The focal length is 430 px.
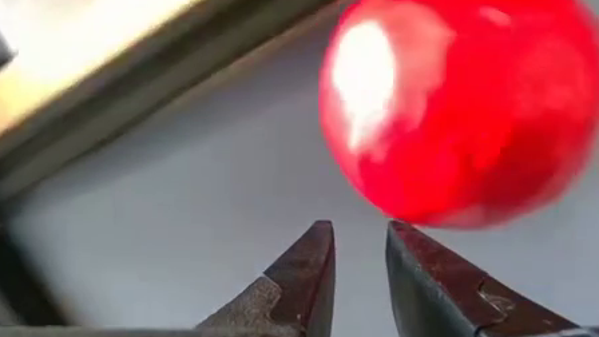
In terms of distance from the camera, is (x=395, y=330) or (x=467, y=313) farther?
(x=395, y=330)

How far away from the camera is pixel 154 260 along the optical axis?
0.185 meters

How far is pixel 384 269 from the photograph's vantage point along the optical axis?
168 millimetres

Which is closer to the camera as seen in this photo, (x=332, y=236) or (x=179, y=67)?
(x=332, y=236)

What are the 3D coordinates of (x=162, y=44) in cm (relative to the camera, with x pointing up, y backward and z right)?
(3.9, -13.7, -4.3)

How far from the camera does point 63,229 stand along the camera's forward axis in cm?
18.4

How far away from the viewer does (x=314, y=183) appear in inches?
6.45

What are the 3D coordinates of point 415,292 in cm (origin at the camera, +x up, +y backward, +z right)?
(-2.3, -7.9, 2.1)

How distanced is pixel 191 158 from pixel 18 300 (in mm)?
88

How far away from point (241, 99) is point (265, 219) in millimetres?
48

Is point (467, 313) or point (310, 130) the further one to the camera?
point (310, 130)

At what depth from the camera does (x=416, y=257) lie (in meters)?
0.082

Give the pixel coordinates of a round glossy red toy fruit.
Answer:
(465, 94)

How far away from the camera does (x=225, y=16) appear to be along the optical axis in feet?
0.437

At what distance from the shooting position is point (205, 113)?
0.163m

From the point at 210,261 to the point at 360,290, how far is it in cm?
6.2

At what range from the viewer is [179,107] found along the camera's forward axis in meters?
0.164

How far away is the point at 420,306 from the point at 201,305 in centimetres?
13.3
